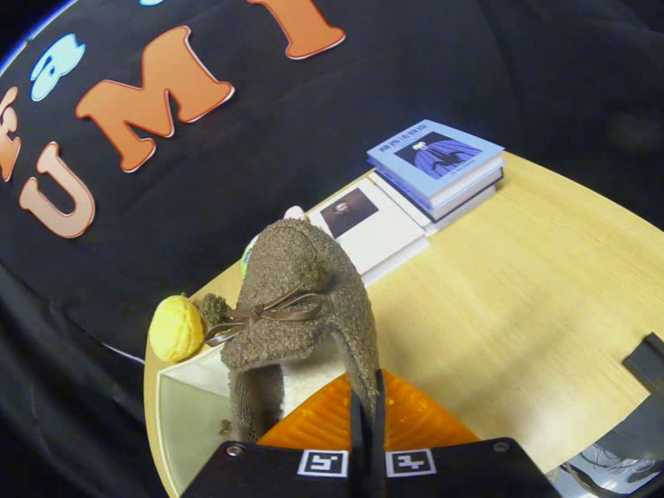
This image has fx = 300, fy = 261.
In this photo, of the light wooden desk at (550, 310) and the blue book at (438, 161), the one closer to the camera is the light wooden desk.
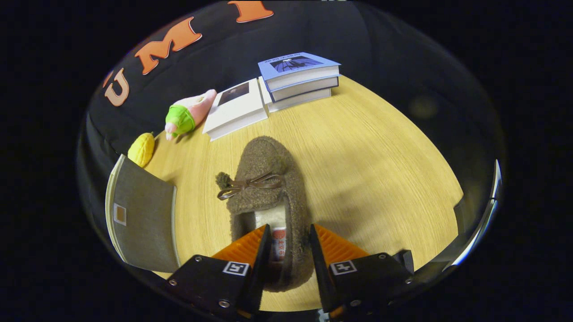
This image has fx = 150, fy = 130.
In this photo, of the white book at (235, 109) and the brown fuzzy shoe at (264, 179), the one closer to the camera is the brown fuzzy shoe.
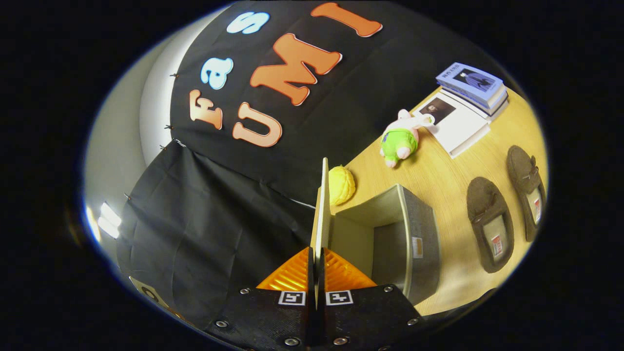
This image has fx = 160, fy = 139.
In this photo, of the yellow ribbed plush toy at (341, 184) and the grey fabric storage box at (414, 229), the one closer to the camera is the grey fabric storage box.
